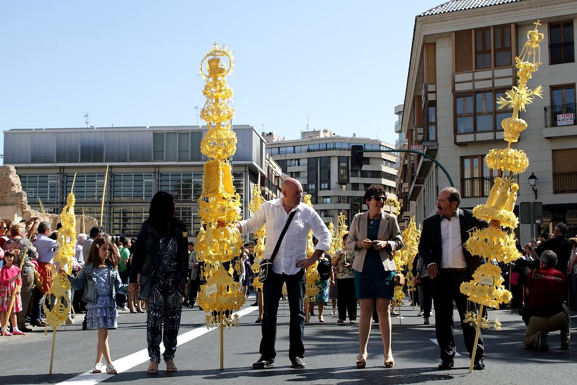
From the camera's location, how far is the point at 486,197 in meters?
35.0

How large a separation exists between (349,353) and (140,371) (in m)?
2.74

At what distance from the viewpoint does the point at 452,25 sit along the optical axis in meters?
36.3

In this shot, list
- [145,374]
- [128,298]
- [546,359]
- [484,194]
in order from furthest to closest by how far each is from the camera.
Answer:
[484,194]
[128,298]
[546,359]
[145,374]

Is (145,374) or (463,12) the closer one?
(145,374)

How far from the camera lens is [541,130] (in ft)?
112

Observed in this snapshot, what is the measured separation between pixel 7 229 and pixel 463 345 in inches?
394

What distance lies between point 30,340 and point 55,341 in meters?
0.74

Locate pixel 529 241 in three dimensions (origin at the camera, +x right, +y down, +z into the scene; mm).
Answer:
(11053, 2226, 33438)

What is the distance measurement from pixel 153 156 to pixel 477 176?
39505 millimetres

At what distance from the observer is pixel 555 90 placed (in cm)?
3444

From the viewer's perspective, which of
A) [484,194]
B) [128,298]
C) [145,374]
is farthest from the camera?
[484,194]

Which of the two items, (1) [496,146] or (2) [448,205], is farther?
(1) [496,146]

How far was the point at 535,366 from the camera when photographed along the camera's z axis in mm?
8023

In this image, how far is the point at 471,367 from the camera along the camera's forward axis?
7285 millimetres

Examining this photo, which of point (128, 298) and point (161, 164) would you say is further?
point (161, 164)

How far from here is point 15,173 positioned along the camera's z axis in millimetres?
29891

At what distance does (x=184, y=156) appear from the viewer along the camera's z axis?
67625 millimetres

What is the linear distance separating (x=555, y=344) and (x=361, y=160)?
17440mm

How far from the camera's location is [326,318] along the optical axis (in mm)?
15969

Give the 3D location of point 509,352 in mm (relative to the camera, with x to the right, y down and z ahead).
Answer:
(2836, 2051, 9359)

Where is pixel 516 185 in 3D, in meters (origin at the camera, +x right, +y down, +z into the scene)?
(2.36, -0.07, 7.57)

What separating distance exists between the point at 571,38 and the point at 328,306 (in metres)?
20.6
